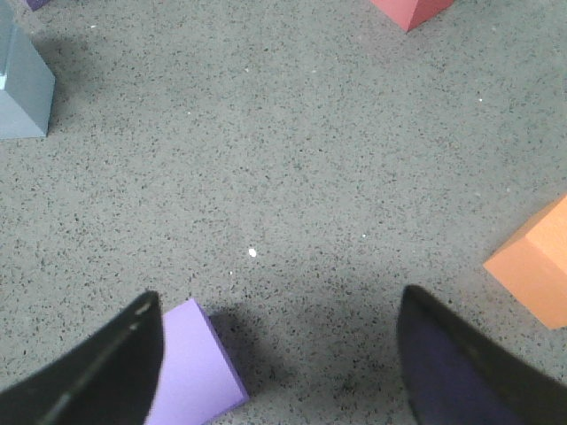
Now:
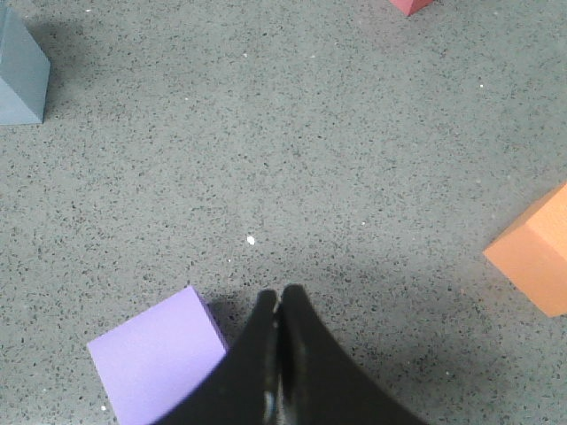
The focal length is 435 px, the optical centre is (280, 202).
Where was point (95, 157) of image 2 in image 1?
[98, 170]
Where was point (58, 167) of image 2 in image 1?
[62, 180]
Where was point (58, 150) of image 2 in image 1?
[62, 163]
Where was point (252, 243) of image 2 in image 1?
[254, 255]
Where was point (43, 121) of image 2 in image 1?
[48, 135]
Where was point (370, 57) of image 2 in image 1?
[370, 71]
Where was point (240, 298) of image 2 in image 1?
[241, 311]
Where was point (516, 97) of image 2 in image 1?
[514, 111]
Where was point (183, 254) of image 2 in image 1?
[185, 266]
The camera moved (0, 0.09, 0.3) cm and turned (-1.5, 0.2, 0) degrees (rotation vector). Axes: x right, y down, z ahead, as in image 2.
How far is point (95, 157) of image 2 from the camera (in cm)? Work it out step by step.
Same point in image 1: (98, 170)
Lens distortion: small
Corrected for the turn = (98, 170) rotated by (1.5, -0.2, 0) degrees = (96, 158)
Parallax in x = 96 - 95 = 1 px, too small to triangulate
Estimated depth: about 34.0 cm
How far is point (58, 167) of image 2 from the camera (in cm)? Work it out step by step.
Same point in image 1: (62, 180)
Lens distortion: small
Corrected for the turn = (62, 180) rotated by (1.5, -0.2, 0) degrees = (60, 169)
Parallax in x = 60 - 58 = 2 px, too small to triangulate
Estimated depth: about 33.5 cm
